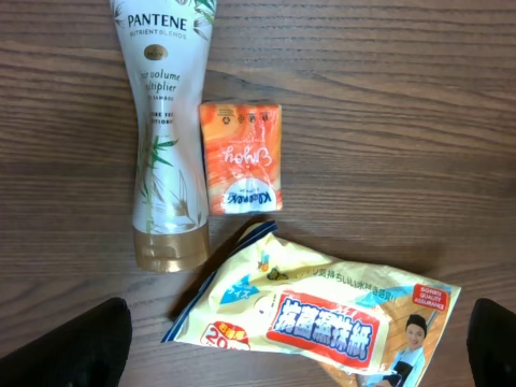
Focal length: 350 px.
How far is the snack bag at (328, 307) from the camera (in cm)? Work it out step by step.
Actual size ≈ 19.6 cm
Opposite edges: (208, 279), (441, 334)
Size in the image = √((441 − 208)² + (334 − 279)²) = 239 px
Distance from the camera = focal length × actual size ÷ size in the image = 350 × 19.6 ÷ 239 = 28.7 cm
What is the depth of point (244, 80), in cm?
23.9
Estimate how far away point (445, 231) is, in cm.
32.5
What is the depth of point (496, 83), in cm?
28.3
